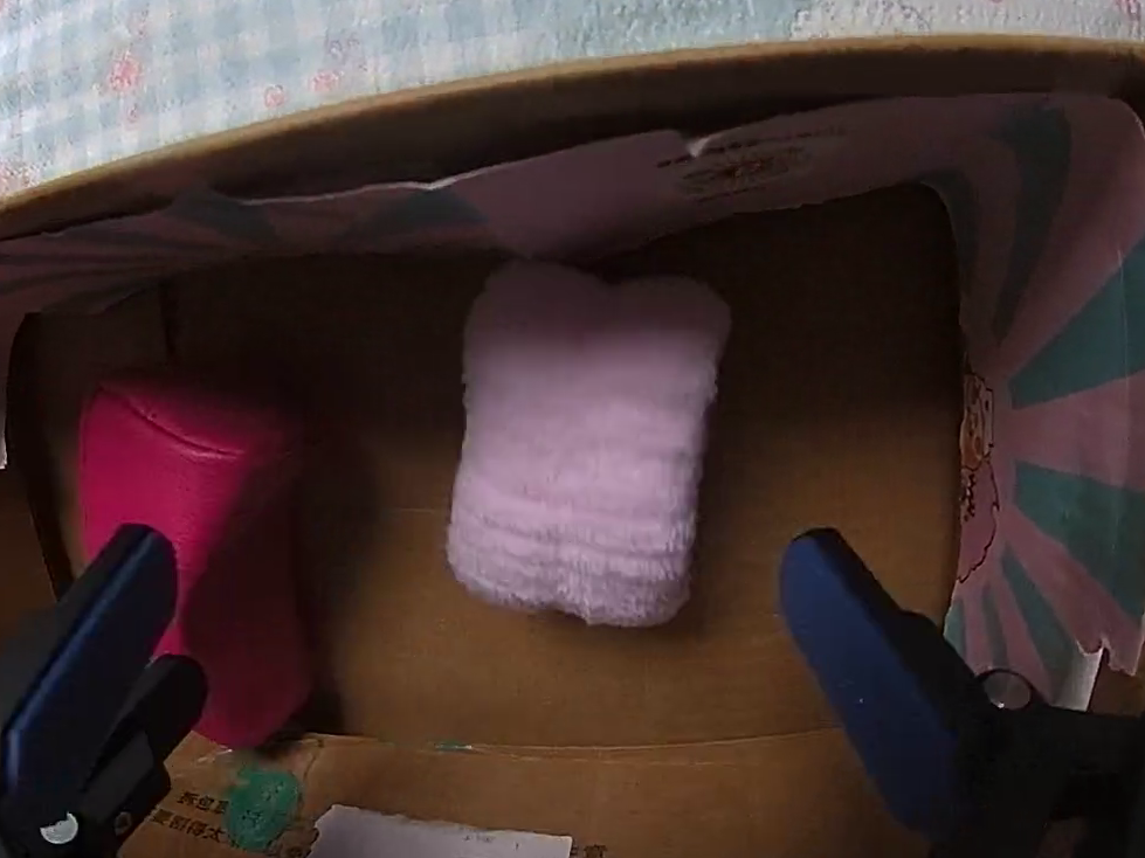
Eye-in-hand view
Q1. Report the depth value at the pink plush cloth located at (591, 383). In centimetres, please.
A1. 13.3 cm.

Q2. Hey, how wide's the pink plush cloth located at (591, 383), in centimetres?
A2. 4.7 cm.

